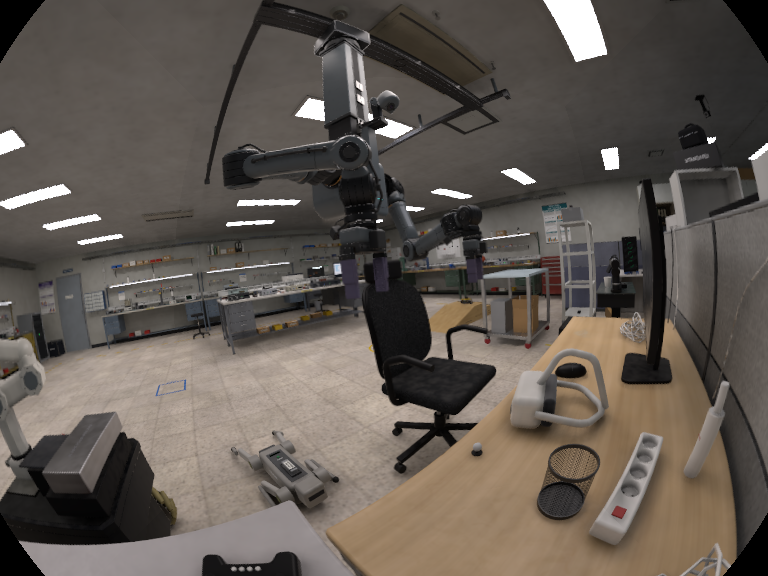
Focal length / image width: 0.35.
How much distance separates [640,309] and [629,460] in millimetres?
4547

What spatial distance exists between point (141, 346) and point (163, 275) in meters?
2.190

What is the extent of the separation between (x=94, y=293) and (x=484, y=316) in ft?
29.474

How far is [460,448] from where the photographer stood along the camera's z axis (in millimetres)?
477

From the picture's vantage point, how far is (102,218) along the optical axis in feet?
8.792

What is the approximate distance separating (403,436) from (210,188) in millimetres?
4089

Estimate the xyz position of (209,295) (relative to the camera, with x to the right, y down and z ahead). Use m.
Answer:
(-4.723, 0.203, 6.201)

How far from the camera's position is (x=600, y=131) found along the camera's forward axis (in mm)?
2226

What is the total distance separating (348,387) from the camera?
96.00 inches

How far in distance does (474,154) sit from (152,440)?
4.961 m

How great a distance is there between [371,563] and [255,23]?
1877 millimetres

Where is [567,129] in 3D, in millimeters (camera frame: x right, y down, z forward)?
(2282, -1972, 2373)

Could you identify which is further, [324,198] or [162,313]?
[162,313]

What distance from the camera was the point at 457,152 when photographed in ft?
11.053

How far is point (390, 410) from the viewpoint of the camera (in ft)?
6.363

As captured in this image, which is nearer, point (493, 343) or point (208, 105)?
point (208, 105)

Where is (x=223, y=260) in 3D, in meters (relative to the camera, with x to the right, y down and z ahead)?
(-4.699, -0.805, 6.861)

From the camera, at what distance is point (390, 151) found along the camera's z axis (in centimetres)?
322.9

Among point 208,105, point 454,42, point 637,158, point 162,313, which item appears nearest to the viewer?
point 454,42

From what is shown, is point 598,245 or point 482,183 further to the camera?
point 482,183

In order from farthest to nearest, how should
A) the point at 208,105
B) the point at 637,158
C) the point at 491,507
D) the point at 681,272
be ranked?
the point at 637,158, the point at 208,105, the point at 681,272, the point at 491,507

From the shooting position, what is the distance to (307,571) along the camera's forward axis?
207 mm

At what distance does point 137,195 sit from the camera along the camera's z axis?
2.557m
